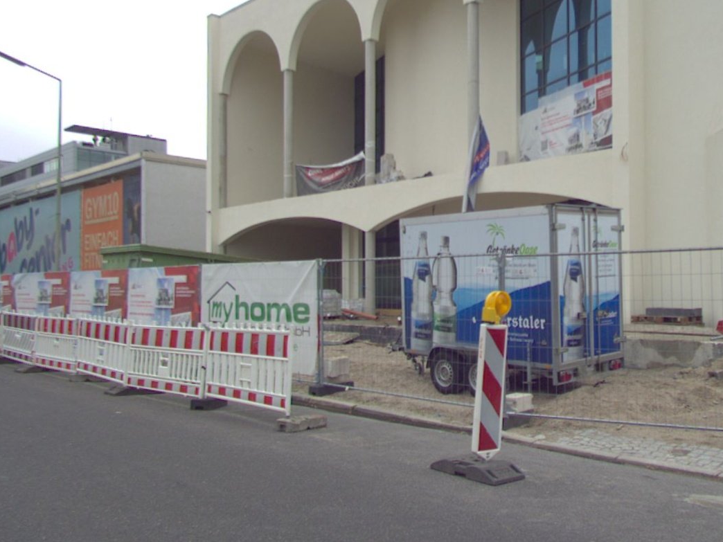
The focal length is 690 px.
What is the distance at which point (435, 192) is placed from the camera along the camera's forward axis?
1864cm

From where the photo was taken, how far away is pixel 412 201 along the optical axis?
19.4m

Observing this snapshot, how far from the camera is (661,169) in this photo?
14.2 metres

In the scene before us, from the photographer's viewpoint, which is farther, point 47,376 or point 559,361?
point 47,376

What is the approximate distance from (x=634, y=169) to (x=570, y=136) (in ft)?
9.73

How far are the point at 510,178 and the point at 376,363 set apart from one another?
5.75 metres

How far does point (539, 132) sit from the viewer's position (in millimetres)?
18077

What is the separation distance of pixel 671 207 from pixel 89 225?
3030 centimetres

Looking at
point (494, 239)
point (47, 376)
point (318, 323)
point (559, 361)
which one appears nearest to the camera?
point (559, 361)

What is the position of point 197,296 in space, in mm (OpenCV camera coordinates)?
(-2939, 450, 13136)

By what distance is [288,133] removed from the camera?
2412 centimetres

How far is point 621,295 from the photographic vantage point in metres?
9.63

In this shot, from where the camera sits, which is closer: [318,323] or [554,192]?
[318,323]

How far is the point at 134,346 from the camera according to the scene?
1097 cm

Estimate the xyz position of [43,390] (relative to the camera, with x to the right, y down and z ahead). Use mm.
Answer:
(-4975, 1840, 11751)

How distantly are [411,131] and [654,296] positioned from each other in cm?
1033

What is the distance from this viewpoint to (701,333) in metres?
12.1

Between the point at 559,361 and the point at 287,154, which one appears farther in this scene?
the point at 287,154

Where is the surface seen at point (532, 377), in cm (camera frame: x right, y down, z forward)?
(229, 139, 902)

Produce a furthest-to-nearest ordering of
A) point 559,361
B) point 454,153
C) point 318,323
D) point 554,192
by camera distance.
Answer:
1. point 454,153
2. point 554,192
3. point 318,323
4. point 559,361

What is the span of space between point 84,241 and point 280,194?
1343cm

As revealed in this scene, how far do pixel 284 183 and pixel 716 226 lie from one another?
1938 centimetres

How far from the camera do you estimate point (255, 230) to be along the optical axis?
25895 mm
